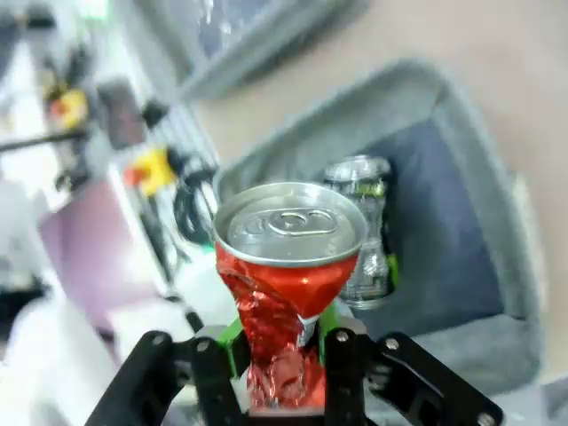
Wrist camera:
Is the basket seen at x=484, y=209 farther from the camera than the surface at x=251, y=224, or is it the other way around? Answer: the basket seen at x=484, y=209
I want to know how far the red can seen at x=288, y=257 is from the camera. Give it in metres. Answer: 0.102 metres
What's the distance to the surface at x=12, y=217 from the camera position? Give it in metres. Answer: 0.798 metres
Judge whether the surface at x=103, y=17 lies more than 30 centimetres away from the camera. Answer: yes
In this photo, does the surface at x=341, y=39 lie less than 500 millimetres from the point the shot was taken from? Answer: yes
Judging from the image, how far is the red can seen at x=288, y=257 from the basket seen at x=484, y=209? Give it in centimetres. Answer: 22.5 centimetres
